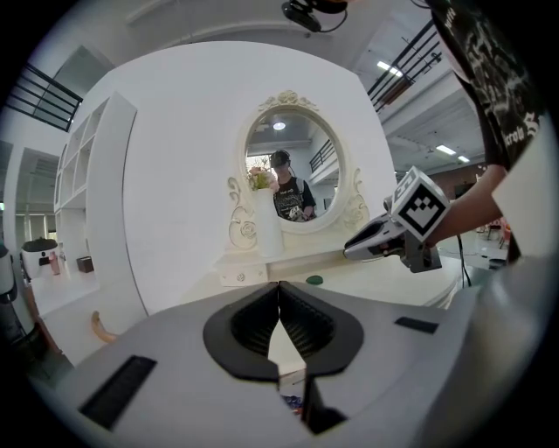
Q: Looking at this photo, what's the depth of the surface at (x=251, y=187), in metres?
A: Depth: 0.45 metres.
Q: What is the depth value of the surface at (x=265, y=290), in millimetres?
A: Roughly 91 millimetres from the viewpoint.
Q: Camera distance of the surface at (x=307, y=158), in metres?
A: I'd say 0.60 metres.
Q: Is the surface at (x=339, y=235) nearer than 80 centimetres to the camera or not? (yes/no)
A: Yes.
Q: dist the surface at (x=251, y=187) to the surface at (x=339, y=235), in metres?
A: It's about 0.43 metres.
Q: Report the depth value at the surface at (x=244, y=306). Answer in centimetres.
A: Estimated at 7 centimetres.
